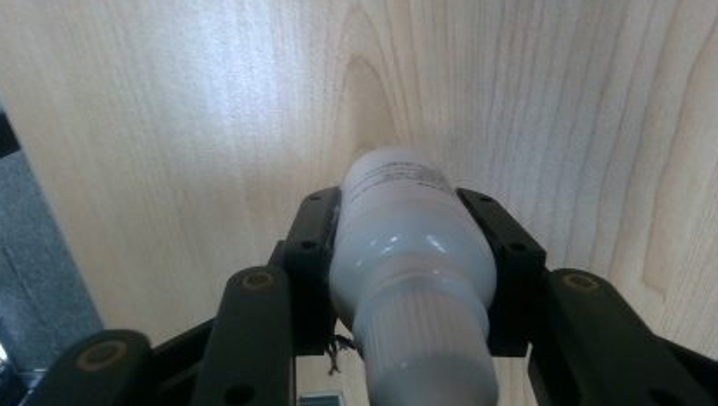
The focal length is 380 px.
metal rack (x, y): Not in this picture.
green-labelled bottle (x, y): Green-labelled bottle not found.
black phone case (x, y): Not in this picture.
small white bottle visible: Yep.
